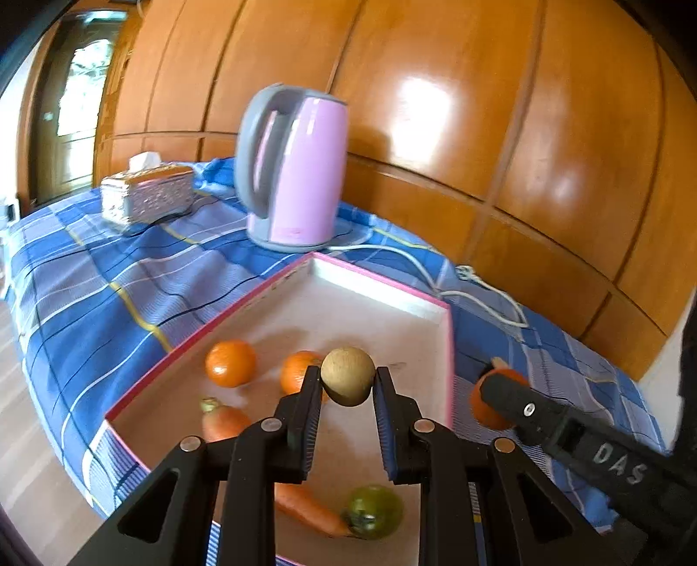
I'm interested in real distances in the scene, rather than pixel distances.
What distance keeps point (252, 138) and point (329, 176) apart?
0.428ft

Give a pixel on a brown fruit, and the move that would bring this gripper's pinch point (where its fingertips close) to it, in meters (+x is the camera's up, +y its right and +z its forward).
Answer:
(347, 375), offset (0.005, 0.001, -0.025)

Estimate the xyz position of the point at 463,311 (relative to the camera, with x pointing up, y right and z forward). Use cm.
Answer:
(-1.2, 16.7, 35.8)

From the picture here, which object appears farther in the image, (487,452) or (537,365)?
(537,365)

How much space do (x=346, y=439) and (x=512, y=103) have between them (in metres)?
0.596

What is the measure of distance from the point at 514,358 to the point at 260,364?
0.326m

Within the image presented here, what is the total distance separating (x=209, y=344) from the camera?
185 millimetres

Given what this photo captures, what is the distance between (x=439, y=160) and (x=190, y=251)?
0.463m

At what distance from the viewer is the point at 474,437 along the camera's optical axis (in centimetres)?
19.3

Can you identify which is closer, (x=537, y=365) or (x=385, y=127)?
(x=537, y=365)

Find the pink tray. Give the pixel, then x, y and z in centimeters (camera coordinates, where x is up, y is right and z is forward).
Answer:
(449, 348), at (-4.4, 9.8, 24.0)

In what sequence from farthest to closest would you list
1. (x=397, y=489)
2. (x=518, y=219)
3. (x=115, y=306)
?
1. (x=518, y=219)
2. (x=115, y=306)
3. (x=397, y=489)

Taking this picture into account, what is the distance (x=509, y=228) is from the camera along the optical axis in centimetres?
44.9

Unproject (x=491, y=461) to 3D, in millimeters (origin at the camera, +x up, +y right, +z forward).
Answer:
(-47, 43, 60)

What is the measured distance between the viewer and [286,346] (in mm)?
224

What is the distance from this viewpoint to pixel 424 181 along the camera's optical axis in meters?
0.475

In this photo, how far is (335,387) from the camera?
10.5cm

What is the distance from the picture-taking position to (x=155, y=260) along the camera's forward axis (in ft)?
0.900

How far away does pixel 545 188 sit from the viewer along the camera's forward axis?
0.382 m
